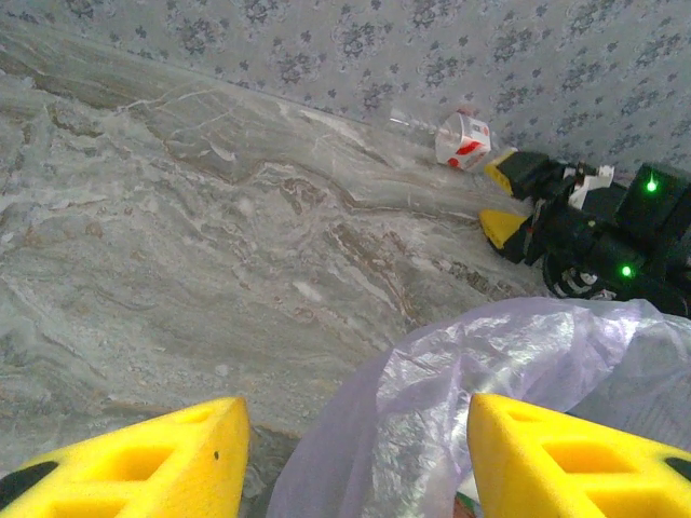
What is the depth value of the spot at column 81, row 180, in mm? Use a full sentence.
From the lens, the spot at column 81, row 180 is about 385 mm away.

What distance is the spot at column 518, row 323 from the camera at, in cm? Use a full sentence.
The camera sees the spot at column 518, row 323 at a depth of 13.6 cm.

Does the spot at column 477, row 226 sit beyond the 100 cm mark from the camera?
No.

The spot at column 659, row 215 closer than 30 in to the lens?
Yes.

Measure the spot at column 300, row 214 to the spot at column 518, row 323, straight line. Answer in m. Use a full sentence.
The distance from the spot at column 300, row 214 to the spot at column 518, row 323 is 0.358 m.

